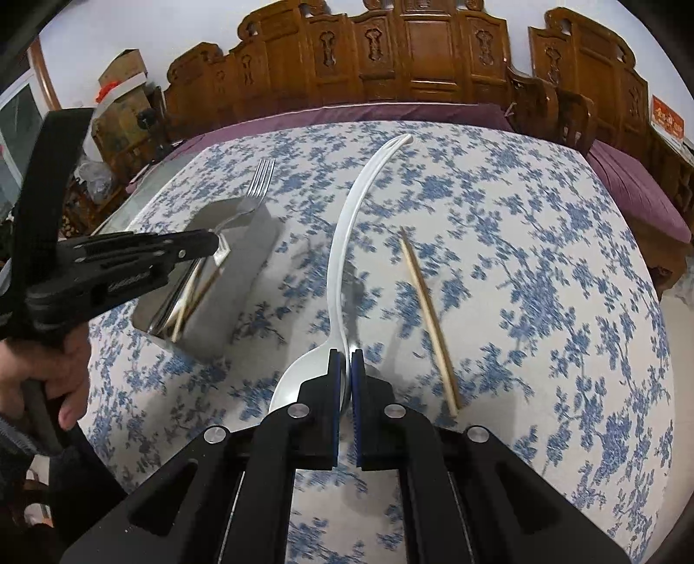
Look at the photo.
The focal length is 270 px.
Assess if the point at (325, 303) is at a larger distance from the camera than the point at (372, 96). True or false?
False
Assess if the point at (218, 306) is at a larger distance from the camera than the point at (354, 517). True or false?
True
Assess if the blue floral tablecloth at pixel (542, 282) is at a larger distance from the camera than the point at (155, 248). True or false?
True
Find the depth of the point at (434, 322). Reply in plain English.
Its depth is about 9.0 inches.
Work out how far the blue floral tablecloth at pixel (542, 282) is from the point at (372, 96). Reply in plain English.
That's roughly 45.2 inches.
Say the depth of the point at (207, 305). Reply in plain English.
It's about 8.9 inches away.
